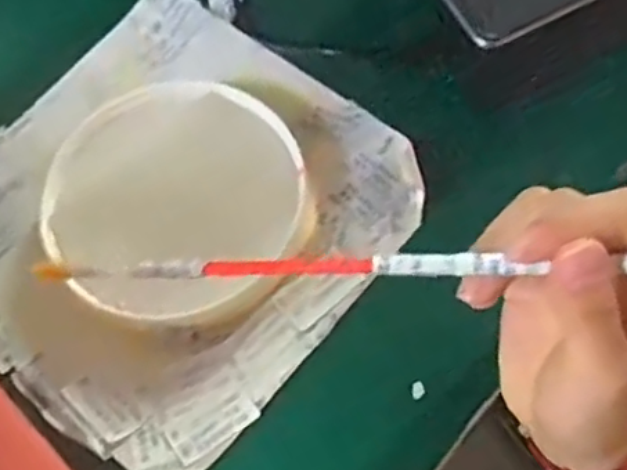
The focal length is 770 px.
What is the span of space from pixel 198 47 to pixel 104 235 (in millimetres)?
119

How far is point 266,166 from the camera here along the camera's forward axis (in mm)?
355

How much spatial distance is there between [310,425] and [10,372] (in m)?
0.136

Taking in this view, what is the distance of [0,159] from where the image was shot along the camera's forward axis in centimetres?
39.4

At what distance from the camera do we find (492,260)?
247 mm

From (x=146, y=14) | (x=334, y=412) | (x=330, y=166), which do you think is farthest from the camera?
(x=146, y=14)

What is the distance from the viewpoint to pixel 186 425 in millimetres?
323

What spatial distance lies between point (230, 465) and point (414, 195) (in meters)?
0.143

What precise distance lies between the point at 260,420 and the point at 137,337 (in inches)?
2.68

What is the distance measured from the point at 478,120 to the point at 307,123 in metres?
0.093

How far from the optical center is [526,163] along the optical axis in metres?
0.408

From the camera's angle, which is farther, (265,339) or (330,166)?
(330,166)

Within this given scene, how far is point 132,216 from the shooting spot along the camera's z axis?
13.77 inches

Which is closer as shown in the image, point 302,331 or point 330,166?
point 302,331

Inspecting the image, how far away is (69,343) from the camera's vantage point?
1.133 ft

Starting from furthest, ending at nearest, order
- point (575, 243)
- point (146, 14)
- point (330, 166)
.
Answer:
point (146, 14)
point (330, 166)
point (575, 243)

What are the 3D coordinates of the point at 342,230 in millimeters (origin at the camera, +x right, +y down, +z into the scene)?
(13, -2, 359)

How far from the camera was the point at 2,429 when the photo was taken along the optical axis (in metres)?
0.328

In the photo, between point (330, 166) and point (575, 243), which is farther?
point (330, 166)

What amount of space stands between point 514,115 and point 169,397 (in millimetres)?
224

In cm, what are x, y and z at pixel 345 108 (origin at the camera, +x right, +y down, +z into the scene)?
(1.5, -6.0, 38.4)

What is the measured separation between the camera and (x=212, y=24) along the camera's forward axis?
16.33 inches

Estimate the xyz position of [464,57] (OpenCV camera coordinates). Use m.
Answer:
(0.077, -0.089, 0.405)
